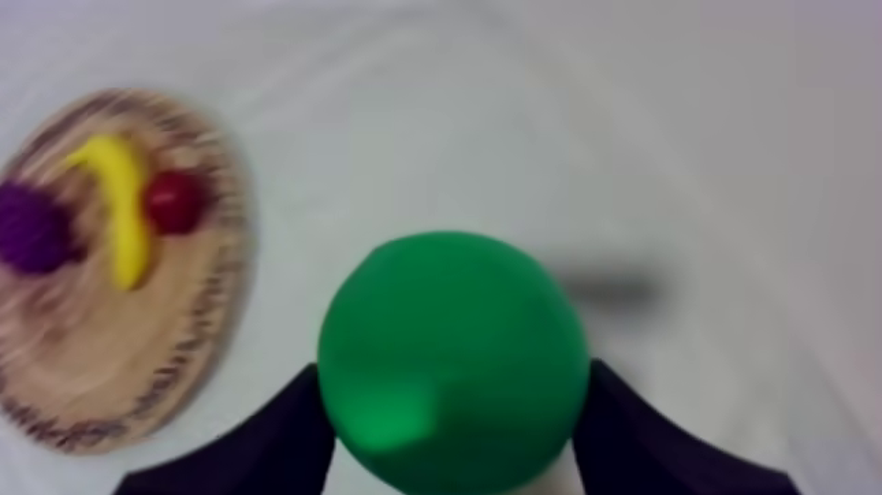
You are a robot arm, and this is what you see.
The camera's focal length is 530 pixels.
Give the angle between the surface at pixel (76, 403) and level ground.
about 9°
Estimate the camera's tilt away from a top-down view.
about 13°
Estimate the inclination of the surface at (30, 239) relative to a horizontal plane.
about 12°
